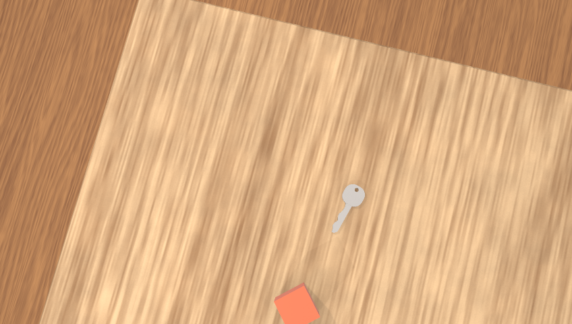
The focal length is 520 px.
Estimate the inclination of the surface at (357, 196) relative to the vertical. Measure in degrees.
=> 90
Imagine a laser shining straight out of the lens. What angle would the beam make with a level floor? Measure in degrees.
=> 83
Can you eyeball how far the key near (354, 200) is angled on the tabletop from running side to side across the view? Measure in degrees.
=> 60
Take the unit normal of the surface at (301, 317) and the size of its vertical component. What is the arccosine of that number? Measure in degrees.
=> 0
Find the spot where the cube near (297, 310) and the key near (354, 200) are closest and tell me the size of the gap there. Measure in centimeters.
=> 5.5
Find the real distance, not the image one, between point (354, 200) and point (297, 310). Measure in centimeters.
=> 11.8
